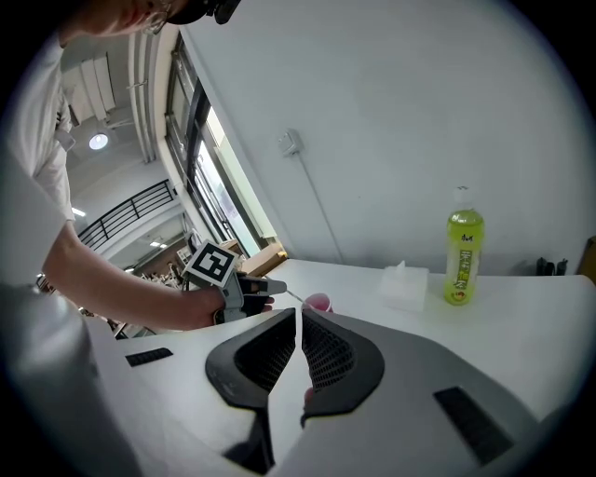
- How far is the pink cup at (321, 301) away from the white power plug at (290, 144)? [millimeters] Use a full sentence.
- A straight line from the pink cup at (321, 301) to the white power plug at (290, 144) would be 531 mm long.
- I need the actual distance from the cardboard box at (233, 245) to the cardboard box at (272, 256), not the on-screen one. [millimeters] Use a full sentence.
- The straight-line distance between the cardboard box at (233, 245) and the cardboard box at (272, 256) is 918 mm.
